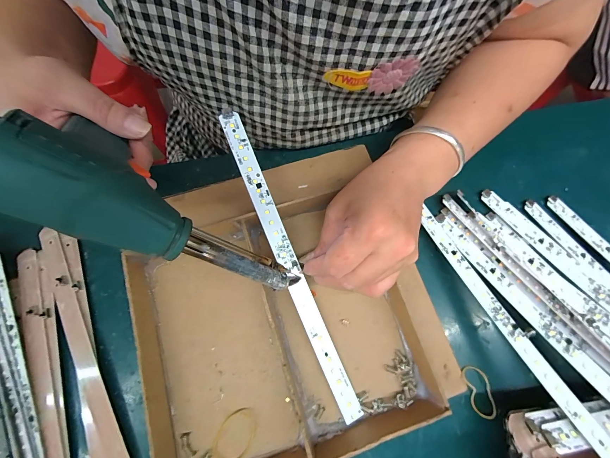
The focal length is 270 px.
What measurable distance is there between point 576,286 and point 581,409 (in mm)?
105

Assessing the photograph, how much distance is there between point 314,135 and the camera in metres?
0.280

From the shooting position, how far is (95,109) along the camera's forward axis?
174 mm

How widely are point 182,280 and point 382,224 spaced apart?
7.60 inches

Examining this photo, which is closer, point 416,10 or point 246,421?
point 416,10

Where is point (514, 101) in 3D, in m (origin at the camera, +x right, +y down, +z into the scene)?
(0.184, -0.112, 0.241)

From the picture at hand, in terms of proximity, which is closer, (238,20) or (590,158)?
(238,20)

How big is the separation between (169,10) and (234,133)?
0.289 ft

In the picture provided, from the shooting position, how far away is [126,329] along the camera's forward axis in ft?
0.816

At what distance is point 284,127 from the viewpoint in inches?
9.91

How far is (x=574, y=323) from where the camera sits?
0.757 ft

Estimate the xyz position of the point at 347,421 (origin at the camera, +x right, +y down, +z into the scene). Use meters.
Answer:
(0.036, 0.163, 0.231)

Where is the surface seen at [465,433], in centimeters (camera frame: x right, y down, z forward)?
(13.8, 17.7, 23.6)

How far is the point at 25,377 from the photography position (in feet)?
0.730

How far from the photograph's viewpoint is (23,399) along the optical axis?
0.220 metres

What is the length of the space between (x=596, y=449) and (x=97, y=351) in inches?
15.40

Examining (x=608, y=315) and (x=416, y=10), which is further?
(x=608, y=315)

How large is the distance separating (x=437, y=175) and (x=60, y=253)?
35.0 centimetres

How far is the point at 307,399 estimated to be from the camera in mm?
236

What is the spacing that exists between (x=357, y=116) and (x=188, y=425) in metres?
0.314

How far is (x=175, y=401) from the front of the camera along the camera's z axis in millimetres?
232

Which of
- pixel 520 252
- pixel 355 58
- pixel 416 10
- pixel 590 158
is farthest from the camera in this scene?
pixel 590 158

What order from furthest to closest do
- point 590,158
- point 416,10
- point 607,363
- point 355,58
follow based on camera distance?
point 590,158
point 607,363
point 355,58
point 416,10
